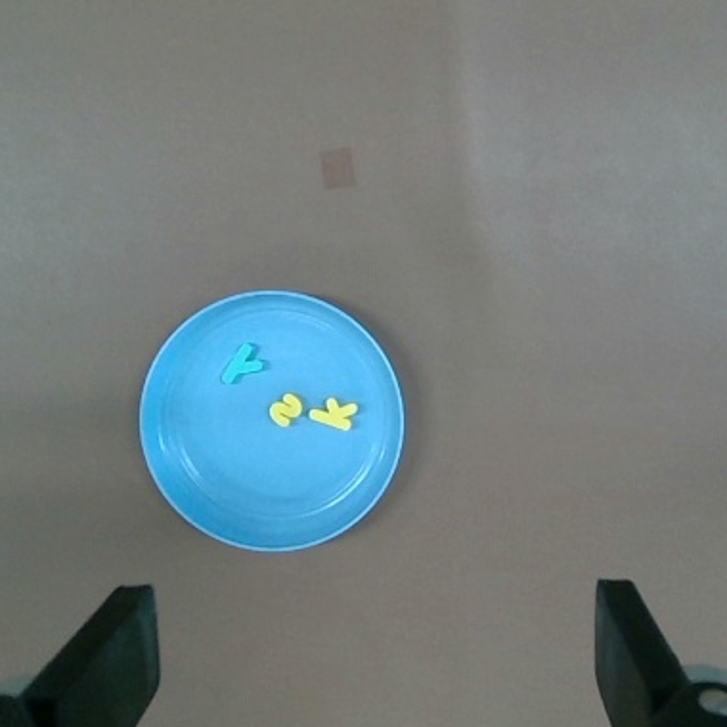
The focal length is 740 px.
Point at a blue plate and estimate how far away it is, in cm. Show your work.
Position in the image: (264, 475)
Endpoints: (140, 420), (402, 420)
Size in the image = 402 - 140 = 262 px
Physical size: about 19.7 cm
Distance from the camera = focal length * physical size / size in the image = 740 * 19.7 / 262 = 55.6 cm
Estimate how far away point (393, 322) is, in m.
0.577
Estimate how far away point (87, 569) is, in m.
0.585
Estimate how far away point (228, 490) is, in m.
0.577
